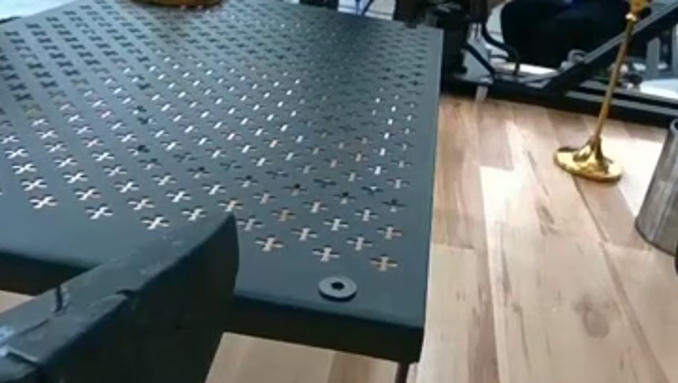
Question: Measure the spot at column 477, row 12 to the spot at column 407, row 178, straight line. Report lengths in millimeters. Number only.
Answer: 524

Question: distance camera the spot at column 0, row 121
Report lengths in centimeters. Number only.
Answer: 22

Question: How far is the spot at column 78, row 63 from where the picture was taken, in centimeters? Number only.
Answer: 28

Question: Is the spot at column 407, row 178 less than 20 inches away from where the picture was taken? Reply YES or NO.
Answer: YES

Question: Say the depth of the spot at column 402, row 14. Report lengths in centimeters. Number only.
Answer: 53

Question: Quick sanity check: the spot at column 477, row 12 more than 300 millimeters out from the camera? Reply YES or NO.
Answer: YES

